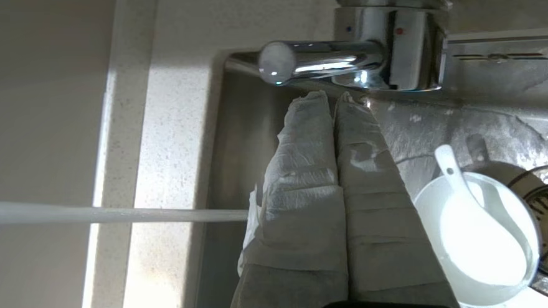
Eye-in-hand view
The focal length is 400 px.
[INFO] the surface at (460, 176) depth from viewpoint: 35.2 cm
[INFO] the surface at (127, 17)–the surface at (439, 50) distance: 41.8 cm
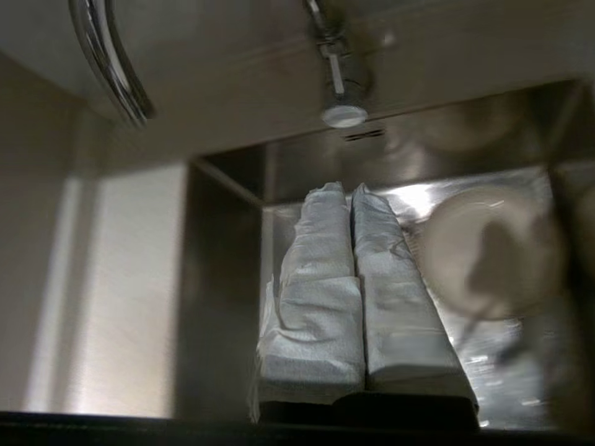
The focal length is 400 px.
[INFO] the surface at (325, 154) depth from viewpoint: 56.3 cm
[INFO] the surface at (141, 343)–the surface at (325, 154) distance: 34.7 cm
